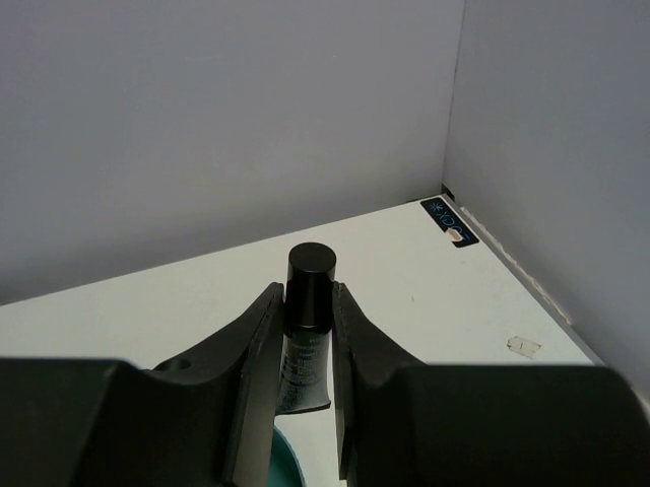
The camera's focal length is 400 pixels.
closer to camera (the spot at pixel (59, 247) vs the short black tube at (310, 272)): The short black tube at (310, 272).
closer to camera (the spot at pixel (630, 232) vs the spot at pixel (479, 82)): The spot at pixel (630, 232).
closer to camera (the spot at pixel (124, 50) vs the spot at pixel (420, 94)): The spot at pixel (124, 50).
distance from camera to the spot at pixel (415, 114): 56.9 cm.
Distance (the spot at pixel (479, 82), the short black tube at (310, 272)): 48.3 cm.
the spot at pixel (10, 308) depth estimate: 51.0 cm.
